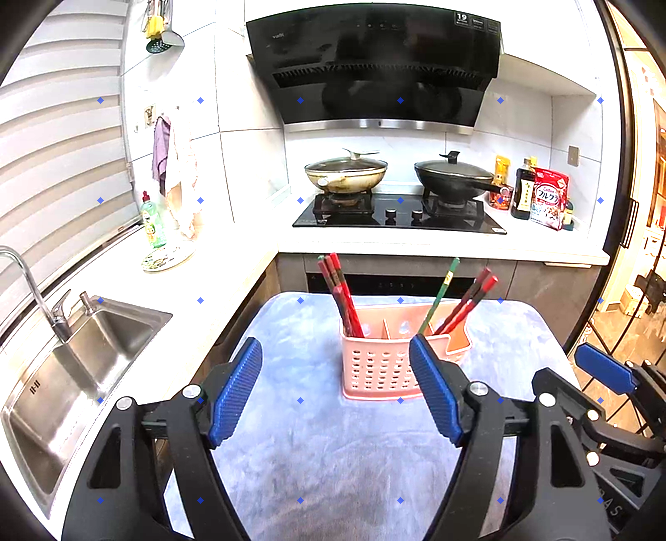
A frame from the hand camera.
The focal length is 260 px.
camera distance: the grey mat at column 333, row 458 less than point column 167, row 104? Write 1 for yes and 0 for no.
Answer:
1
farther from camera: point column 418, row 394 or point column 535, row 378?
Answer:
point column 418, row 394
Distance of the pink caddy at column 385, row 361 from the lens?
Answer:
about 12.5 inches
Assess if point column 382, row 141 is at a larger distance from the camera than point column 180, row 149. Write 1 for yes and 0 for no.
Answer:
1
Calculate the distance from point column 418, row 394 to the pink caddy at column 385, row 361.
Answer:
about 4.6 inches
